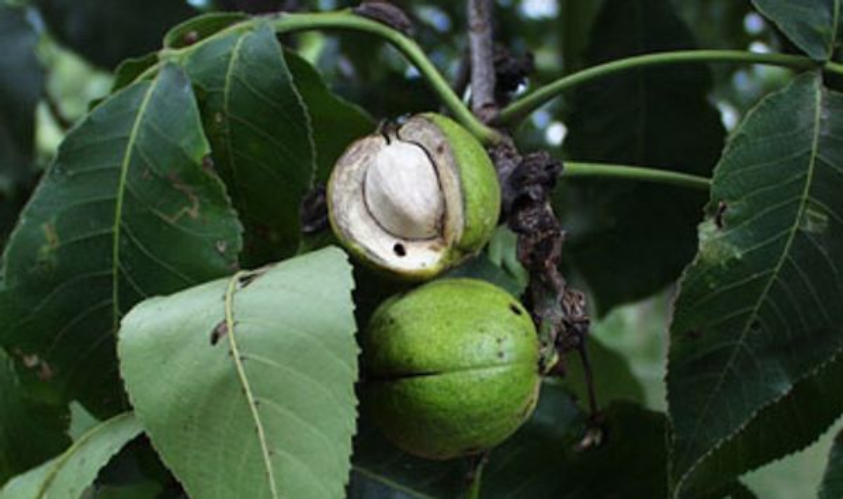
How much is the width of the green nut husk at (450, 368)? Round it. Around 4 centimeters across.
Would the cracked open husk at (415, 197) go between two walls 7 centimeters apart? Yes.
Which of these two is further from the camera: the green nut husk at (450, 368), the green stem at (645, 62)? The green stem.
